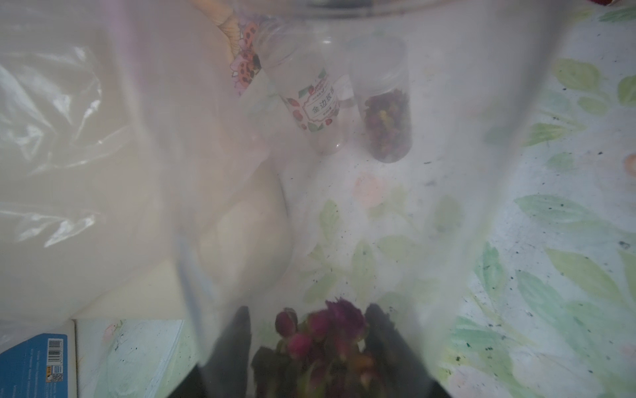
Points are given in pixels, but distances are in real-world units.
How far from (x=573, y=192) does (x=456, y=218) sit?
0.093 metres

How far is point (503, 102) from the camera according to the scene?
259 mm

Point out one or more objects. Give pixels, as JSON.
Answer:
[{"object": "labelled jar", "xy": [311, 103]}]

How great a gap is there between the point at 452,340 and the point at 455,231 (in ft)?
0.297

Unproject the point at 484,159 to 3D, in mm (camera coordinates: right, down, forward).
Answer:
(187, -34, 241)

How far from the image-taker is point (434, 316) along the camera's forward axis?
0.200 m

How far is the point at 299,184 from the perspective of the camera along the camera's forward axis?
13.22 inches

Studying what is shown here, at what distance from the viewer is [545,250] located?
18.8 cm

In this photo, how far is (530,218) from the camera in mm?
202

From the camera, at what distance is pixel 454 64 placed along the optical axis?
313 mm

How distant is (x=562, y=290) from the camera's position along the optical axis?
6.83 inches

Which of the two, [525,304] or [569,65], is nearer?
[525,304]

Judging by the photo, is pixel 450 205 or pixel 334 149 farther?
pixel 334 149

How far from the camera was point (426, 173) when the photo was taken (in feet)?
0.855

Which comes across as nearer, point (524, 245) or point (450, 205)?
point (524, 245)

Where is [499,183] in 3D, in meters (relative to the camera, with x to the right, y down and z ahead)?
(0.190, -0.008, 0.224)

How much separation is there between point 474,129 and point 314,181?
0.205 m

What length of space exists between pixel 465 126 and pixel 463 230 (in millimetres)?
123
